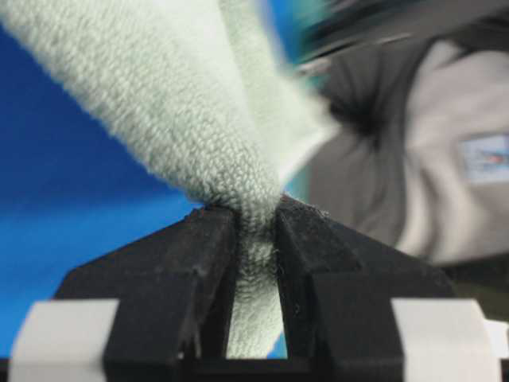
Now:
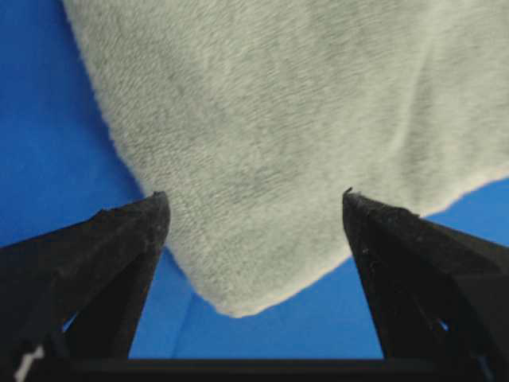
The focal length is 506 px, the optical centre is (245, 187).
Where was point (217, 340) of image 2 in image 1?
out of view
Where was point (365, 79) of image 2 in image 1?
out of view
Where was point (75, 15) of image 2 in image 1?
out of view
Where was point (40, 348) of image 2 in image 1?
on the gripper
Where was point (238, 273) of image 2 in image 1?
out of view
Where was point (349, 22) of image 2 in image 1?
out of view
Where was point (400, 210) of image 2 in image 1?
on the gripper
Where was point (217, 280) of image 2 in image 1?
out of view
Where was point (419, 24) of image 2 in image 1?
out of view
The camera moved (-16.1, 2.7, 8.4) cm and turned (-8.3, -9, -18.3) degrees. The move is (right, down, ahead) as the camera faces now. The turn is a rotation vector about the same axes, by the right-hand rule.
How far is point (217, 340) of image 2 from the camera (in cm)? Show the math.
In image 1: out of view, so can't triangulate
Estimated depth ≈ 24.3 cm
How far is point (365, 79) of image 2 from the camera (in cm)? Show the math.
In image 1: out of view, so can't triangulate
Estimated depth ≈ 18.9 cm
